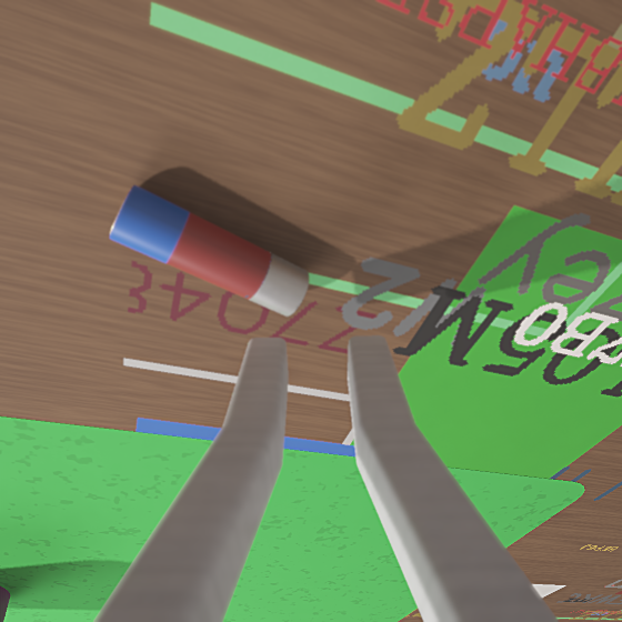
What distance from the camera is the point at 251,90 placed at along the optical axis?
9.3 cm

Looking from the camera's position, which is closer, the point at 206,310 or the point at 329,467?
the point at 206,310

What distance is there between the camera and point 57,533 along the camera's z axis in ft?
0.740

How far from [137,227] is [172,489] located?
15.2cm

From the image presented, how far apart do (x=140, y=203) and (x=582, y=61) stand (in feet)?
0.342

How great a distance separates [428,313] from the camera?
0.460 ft

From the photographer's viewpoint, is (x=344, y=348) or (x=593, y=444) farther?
(x=593, y=444)

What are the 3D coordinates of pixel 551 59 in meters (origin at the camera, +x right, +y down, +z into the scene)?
(0.053, -0.055, 0.093)

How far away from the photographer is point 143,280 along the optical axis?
0.124 meters

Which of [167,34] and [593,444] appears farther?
[593,444]

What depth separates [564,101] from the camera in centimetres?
9.9

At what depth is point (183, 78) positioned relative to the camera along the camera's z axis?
0.091 meters

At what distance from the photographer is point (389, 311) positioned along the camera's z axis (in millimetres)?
138

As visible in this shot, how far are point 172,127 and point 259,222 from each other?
0.031m

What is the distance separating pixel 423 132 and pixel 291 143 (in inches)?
1.26

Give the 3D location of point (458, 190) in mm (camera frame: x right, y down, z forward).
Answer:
(39, -32, 112)

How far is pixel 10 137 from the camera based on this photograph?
96 millimetres
